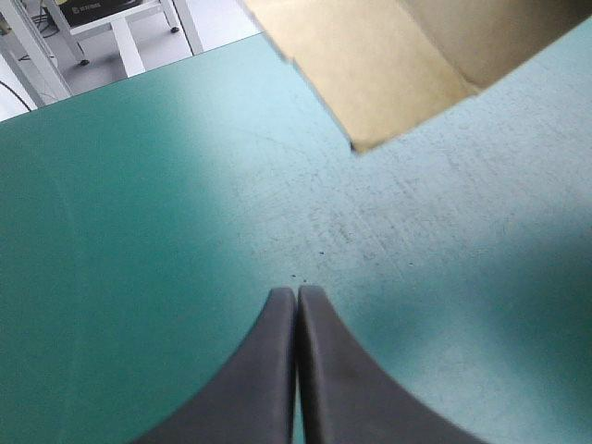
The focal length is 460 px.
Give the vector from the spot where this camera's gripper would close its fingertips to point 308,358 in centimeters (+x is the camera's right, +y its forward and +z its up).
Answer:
(0.1, -3.4, 0.2)

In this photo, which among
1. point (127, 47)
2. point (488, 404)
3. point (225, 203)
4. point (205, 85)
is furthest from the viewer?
point (127, 47)

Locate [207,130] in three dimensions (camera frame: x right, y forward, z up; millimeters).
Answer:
(-94, 508, 76)

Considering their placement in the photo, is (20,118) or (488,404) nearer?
(488,404)

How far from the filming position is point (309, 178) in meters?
0.428

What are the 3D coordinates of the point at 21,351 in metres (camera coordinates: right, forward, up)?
(-0.199, 0.341, -0.112)

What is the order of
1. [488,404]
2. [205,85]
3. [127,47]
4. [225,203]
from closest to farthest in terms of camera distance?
[488,404], [225,203], [205,85], [127,47]

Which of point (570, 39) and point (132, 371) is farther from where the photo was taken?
point (570, 39)

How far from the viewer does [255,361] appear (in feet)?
0.266

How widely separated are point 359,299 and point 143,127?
1.116 feet

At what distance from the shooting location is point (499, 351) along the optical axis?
0.943 ft

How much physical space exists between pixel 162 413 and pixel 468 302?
214mm

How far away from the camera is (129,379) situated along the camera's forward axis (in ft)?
1.022

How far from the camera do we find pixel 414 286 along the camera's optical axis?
32.9 centimetres

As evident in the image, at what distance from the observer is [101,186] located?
0.467m

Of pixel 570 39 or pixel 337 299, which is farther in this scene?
pixel 570 39

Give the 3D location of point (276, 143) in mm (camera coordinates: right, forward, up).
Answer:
(-17, 473, 58)

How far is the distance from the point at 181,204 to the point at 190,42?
6.102 ft

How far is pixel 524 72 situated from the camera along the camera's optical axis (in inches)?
19.45

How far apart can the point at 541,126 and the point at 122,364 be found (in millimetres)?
409

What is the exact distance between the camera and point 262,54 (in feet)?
2.035

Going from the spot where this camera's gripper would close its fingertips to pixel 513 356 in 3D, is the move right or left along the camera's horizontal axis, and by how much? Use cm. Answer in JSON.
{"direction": "right", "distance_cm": 13.4}

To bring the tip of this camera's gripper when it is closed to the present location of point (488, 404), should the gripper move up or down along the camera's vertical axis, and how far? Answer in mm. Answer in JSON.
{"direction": "down", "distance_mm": 87}

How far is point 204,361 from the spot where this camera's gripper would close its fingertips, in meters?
0.217

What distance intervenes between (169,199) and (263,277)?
14.0cm

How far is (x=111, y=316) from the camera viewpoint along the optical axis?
35.0 cm

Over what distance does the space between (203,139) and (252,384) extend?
445 mm
